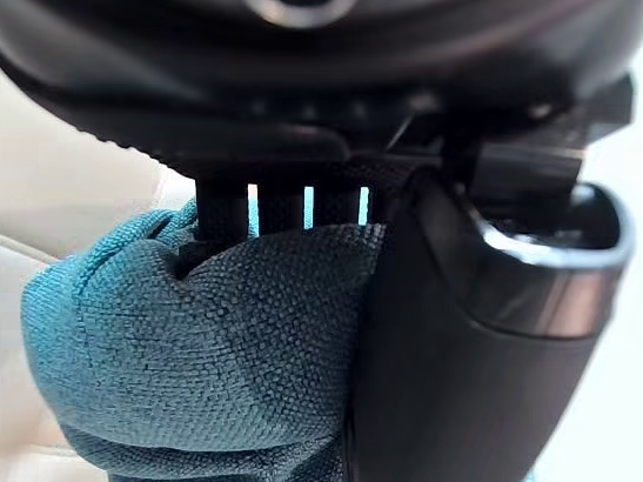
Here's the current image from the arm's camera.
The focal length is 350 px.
The segment joining the point at (387, 120) and the cloth near (220, 360) has a length of 0.047 m.
The segment joining the point at (219, 368) and the point at (18, 173) has a length of 0.352 m.
The segment joining the point at (457, 362) and the point at (109, 374) has a length of 0.060 m.
The segment joining the point at (477, 265) and the point at (142, 274) has a length of 0.056 m.
